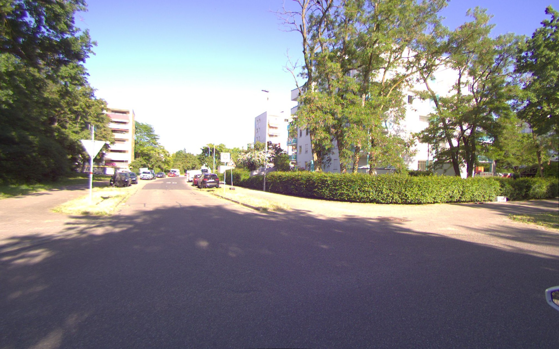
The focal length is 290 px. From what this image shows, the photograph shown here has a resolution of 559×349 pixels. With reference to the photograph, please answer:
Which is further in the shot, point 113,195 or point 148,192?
point 148,192

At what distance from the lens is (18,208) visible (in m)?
10.3

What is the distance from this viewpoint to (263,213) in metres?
11.6

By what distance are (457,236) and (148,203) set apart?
13040 millimetres

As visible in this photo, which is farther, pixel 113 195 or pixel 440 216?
pixel 113 195

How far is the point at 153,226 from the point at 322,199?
1055 centimetres

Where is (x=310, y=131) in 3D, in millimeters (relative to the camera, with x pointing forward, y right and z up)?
(23097, 2298, 3541)

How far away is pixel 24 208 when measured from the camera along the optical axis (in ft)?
34.4

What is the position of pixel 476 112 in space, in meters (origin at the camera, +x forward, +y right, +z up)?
(23.16, 15.77, 4.99)

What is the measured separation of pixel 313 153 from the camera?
76.0 feet

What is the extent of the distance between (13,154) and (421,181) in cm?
2821

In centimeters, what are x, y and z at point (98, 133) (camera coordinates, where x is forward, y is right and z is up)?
(3639, -2322, 522)

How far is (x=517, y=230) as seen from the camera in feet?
30.2

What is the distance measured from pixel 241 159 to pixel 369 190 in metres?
38.1

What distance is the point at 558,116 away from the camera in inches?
656

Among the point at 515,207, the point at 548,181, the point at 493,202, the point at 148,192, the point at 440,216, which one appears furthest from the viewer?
the point at 548,181

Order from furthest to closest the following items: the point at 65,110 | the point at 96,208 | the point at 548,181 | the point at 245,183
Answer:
the point at 65,110, the point at 245,183, the point at 548,181, the point at 96,208

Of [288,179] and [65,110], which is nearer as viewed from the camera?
[288,179]

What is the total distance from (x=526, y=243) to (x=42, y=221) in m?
13.3

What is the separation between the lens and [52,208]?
34.2ft

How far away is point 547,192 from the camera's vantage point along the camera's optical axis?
23423 millimetres

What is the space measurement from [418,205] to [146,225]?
12.5 metres

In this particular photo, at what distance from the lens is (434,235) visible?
7.97m
